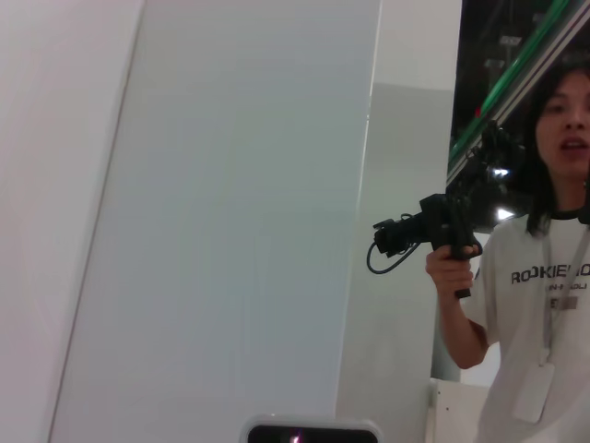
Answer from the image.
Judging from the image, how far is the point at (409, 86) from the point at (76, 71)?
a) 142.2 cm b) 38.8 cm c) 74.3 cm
a
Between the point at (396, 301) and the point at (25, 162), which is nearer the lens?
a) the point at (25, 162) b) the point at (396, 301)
a
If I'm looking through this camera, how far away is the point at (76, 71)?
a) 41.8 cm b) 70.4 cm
b
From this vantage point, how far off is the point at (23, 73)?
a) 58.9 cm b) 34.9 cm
a
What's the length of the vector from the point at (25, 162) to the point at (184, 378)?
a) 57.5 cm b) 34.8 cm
b
